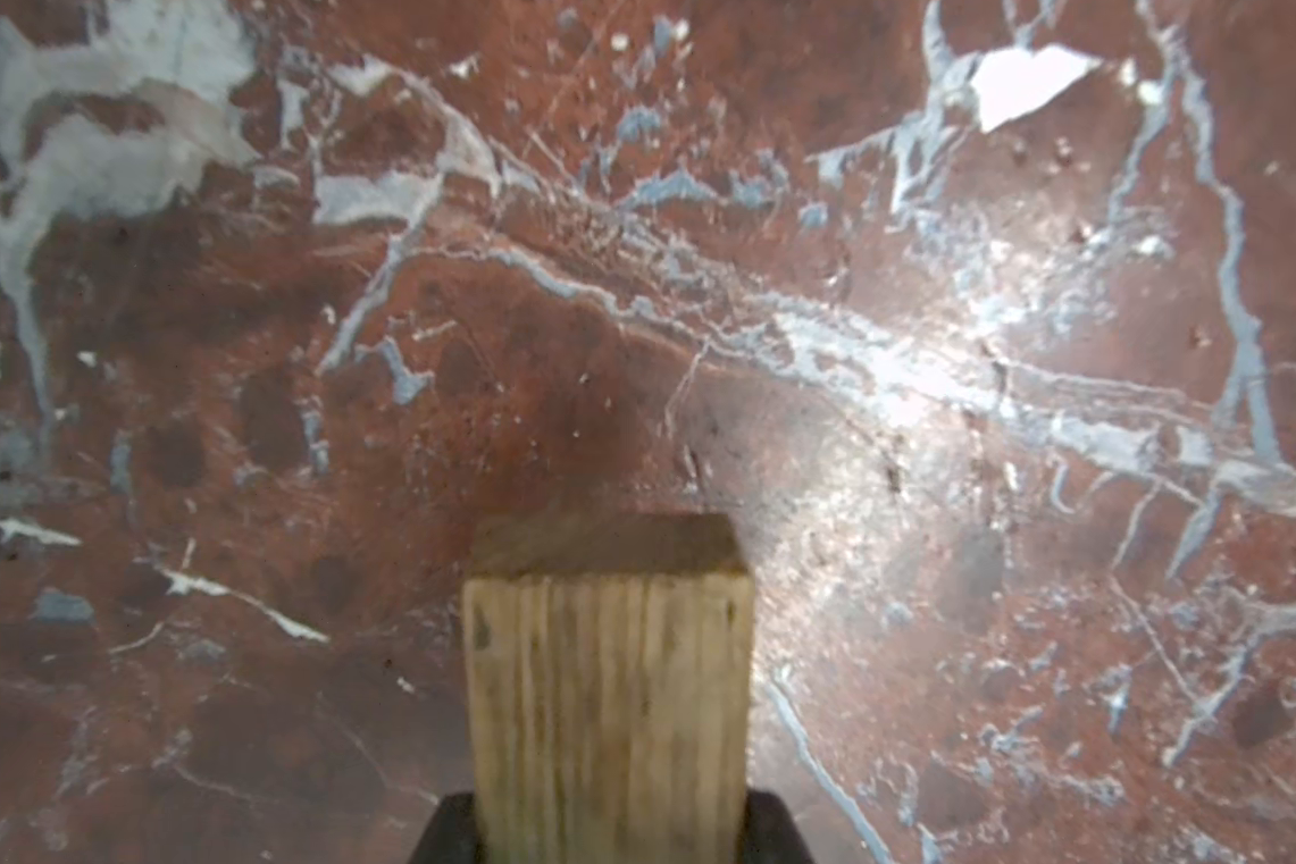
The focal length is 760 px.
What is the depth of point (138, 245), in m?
0.107
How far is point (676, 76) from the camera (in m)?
0.104
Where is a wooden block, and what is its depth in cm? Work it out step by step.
Position in the image: (608, 611)
Edges: (475, 778), (744, 778)
Size in the image = 744 − 475 = 269 px
True size ≈ 2.9 cm
Distance = focal length × true size / size in the image = 760 × 2.9 / 269 = 8.2 cm
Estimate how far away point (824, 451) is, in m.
0.115
